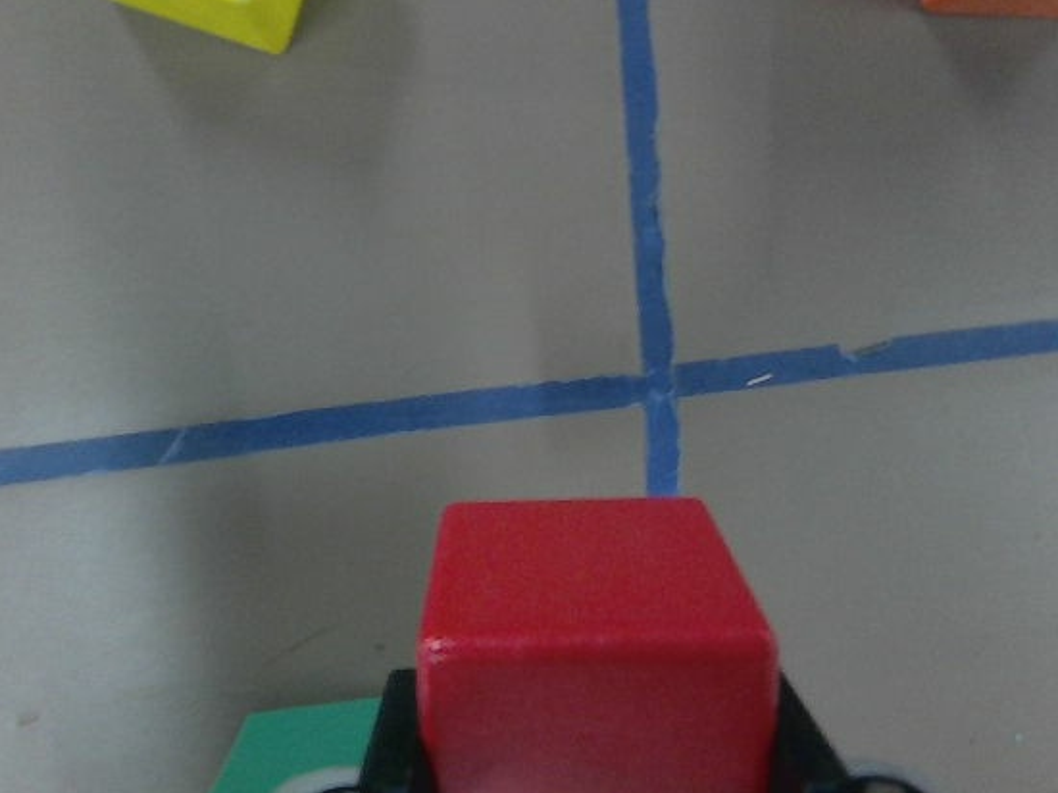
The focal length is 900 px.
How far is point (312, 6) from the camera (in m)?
0.24
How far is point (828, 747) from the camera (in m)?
0.12
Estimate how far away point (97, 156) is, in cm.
24.3
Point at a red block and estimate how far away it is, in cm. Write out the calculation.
Location: (599, 651)
Endpoints: (420, 676), (778, 676)
Span in pixels = 778 - 420 = 358 px
Real span ≈ 5.1 cm
Distance from the camera = focal length · real span / span in pixels = 900 · 5.1 / 358 = 12.8 cm
